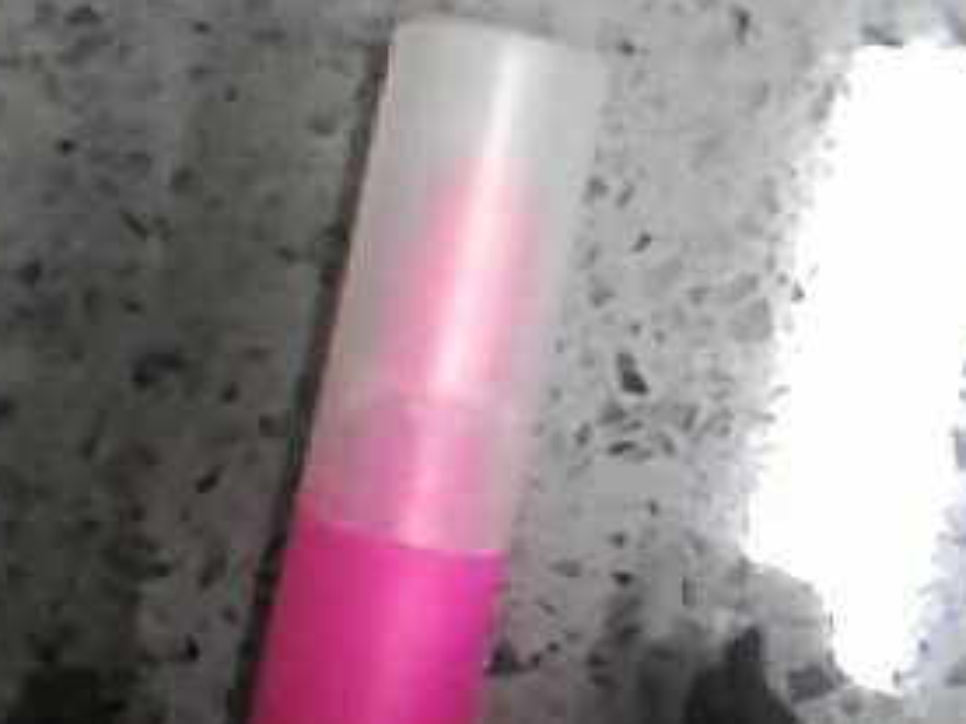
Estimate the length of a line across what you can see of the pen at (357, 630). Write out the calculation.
Physical size ≈ 1.5 cm
Endpoints: (271, 612), (483, 657)
Size in the image = √((483 - 271)² + (657 - 612)²) = 217 px
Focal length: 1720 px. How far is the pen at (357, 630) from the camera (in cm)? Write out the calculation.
Distance = focal length × physical size / size in the image = 1720 × 1.5 / 217 = 11.9 cm
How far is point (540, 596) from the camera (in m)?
0.13
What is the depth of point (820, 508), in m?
0.13
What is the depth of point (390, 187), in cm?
12.1
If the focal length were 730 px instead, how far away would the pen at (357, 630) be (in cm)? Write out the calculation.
Distance = focal length × physical size / size in the image = 730 × 1.5 / 217 = 5.0 cm
